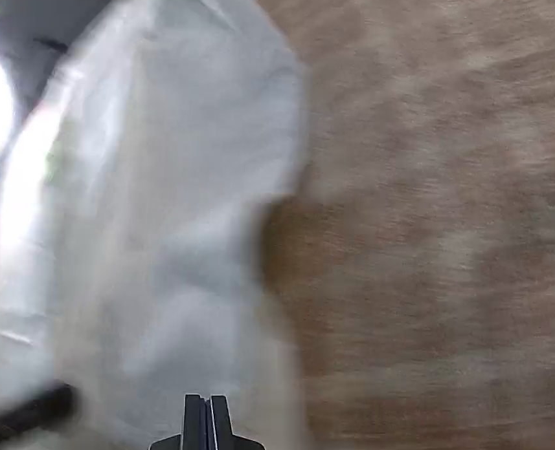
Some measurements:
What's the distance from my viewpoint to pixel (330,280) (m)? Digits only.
0.147

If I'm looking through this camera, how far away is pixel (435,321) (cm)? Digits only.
11.8

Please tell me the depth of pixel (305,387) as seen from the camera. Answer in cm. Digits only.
13.4

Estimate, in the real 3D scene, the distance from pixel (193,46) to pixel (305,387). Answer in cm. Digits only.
23.2

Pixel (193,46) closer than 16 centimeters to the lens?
nope

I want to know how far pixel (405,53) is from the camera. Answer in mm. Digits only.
163

